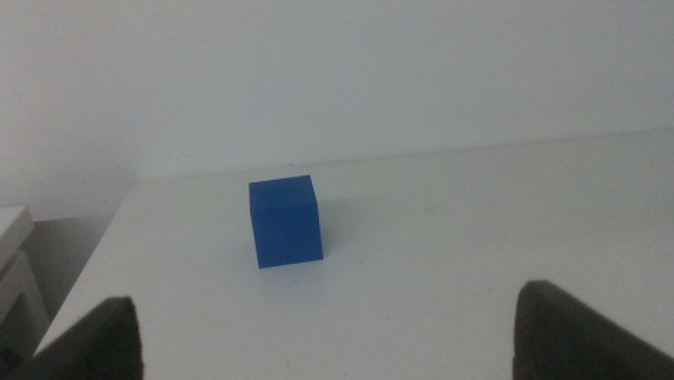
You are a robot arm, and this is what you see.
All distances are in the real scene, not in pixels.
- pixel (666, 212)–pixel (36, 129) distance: 59.0 centimeters.
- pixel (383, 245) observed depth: 50.6 centimeters.
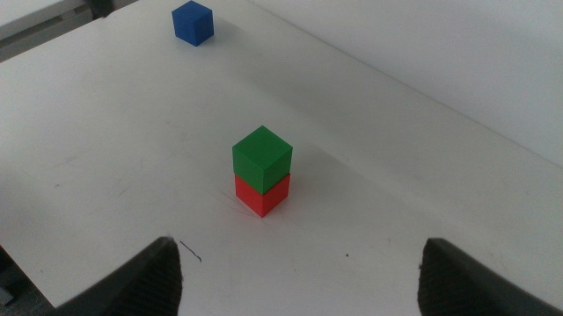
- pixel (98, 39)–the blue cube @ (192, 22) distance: 17.5 centimeters.
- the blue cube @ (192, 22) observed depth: 67.9 centimeters.
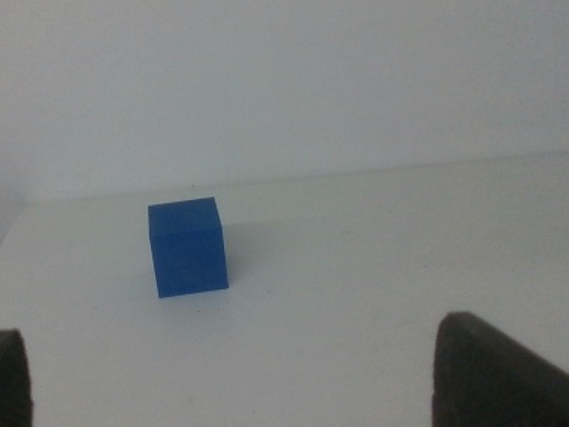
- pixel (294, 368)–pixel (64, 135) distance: 34.6 centimeters.
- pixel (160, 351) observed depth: 42.9 centimeters.
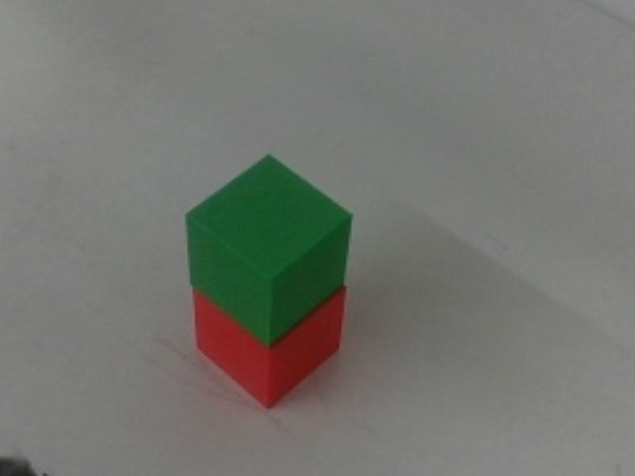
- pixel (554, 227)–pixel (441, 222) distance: 6.3 centimeters.
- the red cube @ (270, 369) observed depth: 49.0 centimeters.
